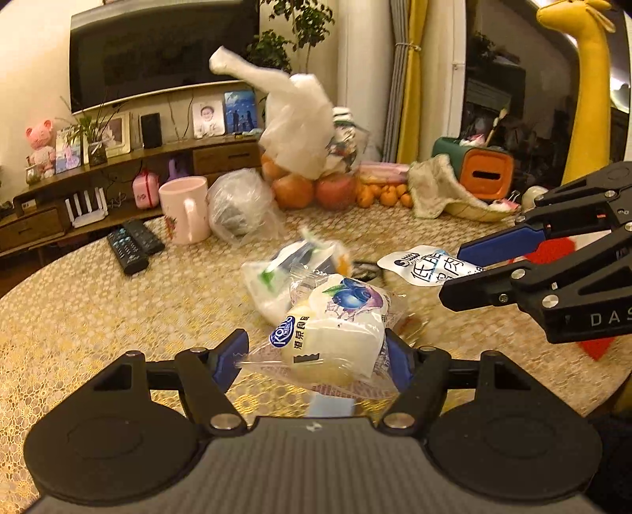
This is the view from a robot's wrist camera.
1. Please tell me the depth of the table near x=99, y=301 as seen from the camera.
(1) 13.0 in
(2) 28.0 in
1
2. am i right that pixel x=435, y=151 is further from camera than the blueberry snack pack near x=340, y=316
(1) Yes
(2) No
1
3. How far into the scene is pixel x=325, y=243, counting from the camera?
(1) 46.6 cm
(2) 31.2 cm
2
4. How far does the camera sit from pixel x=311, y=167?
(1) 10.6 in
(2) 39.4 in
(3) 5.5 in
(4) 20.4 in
4
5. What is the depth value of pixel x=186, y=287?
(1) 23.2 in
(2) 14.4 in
2
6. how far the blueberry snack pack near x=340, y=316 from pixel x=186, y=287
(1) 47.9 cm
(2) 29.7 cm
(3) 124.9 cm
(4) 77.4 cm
2
